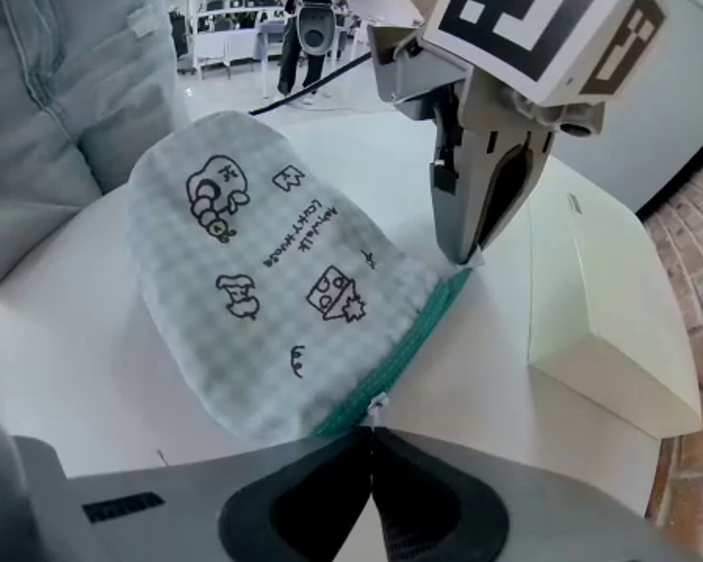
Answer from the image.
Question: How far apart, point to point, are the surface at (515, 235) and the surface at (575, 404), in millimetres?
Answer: About 176 millimetres apart.

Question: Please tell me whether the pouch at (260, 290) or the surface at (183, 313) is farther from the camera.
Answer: The pouch at (260, 290), I'd say.

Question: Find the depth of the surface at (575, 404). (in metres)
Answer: I'd say 0.119 metres.

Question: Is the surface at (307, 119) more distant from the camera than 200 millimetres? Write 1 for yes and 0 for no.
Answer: 1

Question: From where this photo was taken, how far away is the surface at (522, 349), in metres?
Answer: Close to 0.141 metres.

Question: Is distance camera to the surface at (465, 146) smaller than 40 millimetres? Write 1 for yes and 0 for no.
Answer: 0

